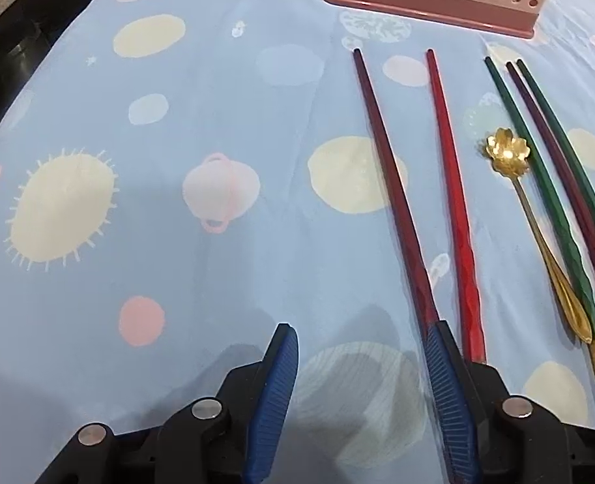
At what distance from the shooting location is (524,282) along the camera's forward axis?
15.5cm

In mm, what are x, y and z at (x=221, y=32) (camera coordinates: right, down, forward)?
(-54, -135, 235)

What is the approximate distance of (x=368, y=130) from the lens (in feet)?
0.64

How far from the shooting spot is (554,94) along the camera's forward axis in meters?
0.22

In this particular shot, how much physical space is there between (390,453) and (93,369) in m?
0.11

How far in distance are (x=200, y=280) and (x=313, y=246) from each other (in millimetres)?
47

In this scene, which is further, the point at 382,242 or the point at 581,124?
the point at 581,124

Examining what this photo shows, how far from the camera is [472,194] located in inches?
7.01

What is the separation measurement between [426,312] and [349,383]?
41mm

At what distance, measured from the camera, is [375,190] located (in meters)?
0.18

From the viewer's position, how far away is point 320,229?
16.6 centimetres

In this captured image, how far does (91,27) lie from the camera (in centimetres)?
24.6

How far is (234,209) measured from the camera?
170mm

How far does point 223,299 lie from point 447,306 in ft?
0.29

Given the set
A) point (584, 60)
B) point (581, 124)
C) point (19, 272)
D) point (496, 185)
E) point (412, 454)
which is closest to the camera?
point (412, 454)

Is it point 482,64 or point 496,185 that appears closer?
point 496,185

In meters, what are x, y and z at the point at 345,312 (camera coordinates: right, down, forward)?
(0.018, 0.027, 0.149)

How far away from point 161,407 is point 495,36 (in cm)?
32.3

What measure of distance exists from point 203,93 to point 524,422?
0.681ft

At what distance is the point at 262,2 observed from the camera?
0.26 m

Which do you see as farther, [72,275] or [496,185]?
[496,185]

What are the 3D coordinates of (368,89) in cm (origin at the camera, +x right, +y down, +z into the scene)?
(3.8, -8.5, 20.9)

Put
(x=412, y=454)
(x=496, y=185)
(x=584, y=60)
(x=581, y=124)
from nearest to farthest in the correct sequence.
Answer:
1. (x=412, y=454)
2. (x=496, y=185)
3. (x=581, y=124)
4. (x=584, y=60)
